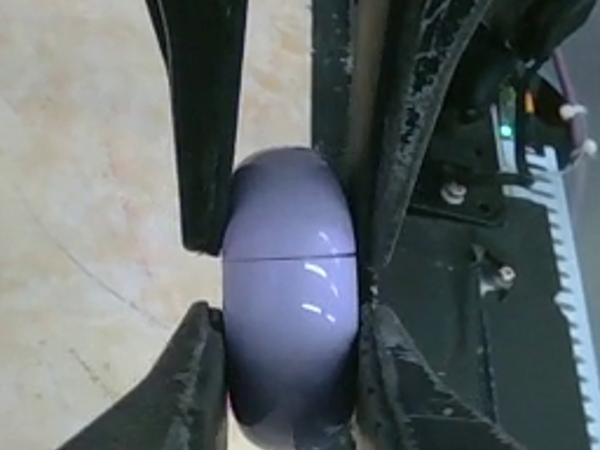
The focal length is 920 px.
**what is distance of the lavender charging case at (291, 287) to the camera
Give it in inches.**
5.1 inches

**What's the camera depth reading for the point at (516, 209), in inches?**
20.6 inches

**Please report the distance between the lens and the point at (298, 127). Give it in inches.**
19.8 inches

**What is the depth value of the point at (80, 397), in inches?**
14.8 inches

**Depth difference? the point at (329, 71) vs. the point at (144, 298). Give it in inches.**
5.6 inches

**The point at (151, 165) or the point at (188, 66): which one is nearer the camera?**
the point at (188, 66)

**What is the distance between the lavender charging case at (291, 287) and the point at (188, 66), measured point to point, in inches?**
1.3 inches

